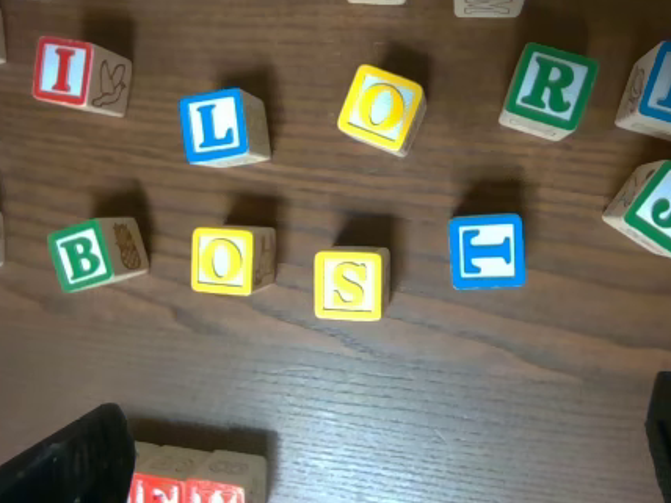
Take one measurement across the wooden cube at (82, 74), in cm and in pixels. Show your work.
Physical size ~ 3.1 cm
Opposite edges: (76, 107), (89, 42)
Size in pixels = sqrt((89 - 76)**2 + (107 - 42)**2) = 66 px
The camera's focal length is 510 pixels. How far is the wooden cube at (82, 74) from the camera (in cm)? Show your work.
Depth = focal length * physical size / size in pixels = 510 * 3.1 / 66 = 24.0 cm
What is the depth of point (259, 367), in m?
0.27
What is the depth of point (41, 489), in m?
0.07
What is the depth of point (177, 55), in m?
0.26
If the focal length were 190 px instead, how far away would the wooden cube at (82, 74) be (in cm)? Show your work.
Depth = focal length * physical size / size in pixels = 190 * 3.1 / 66 = 8.9 cm
